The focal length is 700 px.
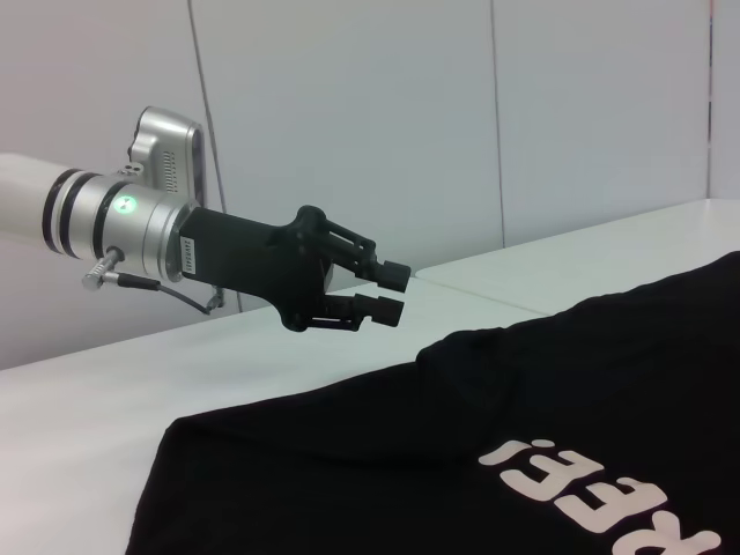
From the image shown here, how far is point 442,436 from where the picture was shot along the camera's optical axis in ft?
1.466

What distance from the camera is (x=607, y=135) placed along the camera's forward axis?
104.9 cm

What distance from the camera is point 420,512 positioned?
1.208 feet

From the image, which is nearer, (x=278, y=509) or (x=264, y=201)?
(x=278, y=509)

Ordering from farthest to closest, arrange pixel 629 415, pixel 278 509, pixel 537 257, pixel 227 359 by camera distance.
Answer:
pixel 537 257
pixel 227 359
pixel 629 415
pixel 278 509

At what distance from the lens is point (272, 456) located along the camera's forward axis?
0.445 meters

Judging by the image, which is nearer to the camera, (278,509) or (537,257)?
(278,509)

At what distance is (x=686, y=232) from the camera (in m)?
0.959

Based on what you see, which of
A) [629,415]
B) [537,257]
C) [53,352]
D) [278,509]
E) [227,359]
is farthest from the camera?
[537,257]

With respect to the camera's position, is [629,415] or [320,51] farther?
[320,51]

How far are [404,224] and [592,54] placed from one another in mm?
373

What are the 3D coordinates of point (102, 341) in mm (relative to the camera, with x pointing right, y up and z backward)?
(-312, -71, -803)

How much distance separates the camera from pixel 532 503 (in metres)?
0.366

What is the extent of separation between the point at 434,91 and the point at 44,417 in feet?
1.985

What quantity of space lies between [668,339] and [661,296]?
0.122m

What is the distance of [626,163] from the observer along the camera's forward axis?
3.526ft

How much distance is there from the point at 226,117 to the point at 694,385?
0.575 metres

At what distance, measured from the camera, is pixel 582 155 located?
103.8 centimetres

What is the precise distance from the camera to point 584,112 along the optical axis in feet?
3.357

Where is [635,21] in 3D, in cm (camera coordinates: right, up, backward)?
(37.4, 37.3, -102.5)

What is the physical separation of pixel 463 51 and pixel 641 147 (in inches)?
13.54

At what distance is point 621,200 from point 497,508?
82.2 centimetres

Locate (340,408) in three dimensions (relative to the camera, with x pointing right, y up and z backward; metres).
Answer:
(-0.026, -0.092, -0.499)
